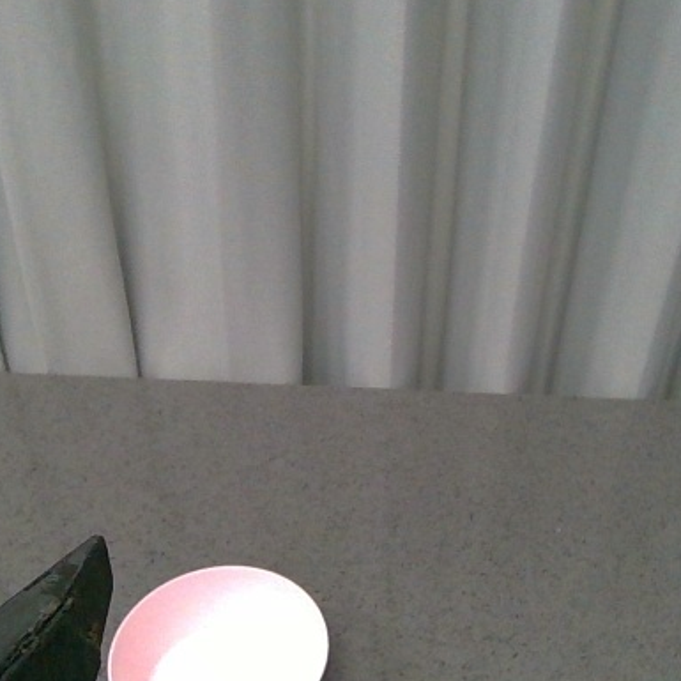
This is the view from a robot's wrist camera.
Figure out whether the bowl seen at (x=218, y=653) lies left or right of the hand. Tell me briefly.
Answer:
Left, I think.
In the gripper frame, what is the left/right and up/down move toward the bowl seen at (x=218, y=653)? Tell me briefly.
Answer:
Move the gripper 7.7 centimeters left and 28.8 centimeters down.
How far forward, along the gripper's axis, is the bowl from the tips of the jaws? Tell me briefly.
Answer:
The bowl is 22.2 centimeters ahead.
